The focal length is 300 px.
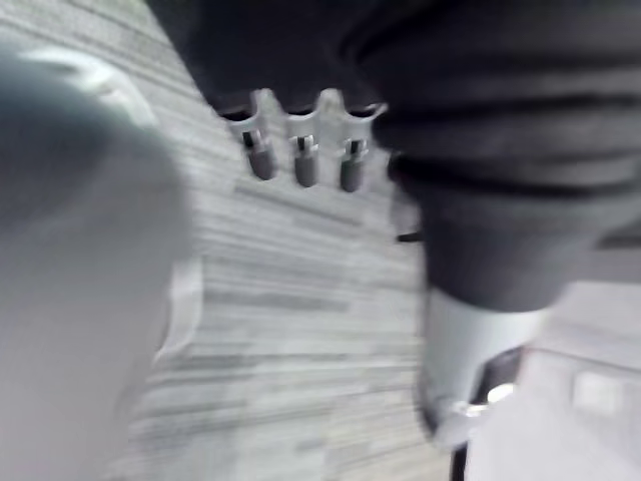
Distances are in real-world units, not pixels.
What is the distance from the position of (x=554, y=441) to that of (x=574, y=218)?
3.294 ft

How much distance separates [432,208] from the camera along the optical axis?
0.069 m

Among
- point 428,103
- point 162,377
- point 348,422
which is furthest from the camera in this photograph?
point 348,422

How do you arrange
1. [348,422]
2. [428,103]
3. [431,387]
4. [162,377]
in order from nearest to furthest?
[428,103], [431,387], [162,377], [348,422]

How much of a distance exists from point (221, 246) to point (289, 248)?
0.453ft

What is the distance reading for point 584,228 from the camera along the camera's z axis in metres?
0.071

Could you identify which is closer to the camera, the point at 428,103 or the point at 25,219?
the point at 428,103

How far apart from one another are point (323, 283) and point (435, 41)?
62.9 cm

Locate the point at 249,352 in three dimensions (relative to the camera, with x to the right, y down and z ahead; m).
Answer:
(-0.146, 0.190, 0.566)

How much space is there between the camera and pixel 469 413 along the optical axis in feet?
0.392

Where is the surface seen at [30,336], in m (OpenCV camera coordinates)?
(-0.131, 0.037, 0.131)

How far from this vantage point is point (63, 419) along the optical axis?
145 mm

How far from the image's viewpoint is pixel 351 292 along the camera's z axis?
2.337 feet

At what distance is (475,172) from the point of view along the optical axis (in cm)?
7.2

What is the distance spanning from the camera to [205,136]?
520 millimetres

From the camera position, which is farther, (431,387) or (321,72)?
(431,387)

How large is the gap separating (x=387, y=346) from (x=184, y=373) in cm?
48.2

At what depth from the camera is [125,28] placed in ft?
1.486

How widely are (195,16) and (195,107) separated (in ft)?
1.734

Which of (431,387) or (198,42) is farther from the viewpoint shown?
(431,387)

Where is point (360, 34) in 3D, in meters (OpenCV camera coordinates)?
(0.005, -0.036, 0.049)

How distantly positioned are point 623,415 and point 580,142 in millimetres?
961

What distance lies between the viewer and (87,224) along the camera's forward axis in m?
0.152
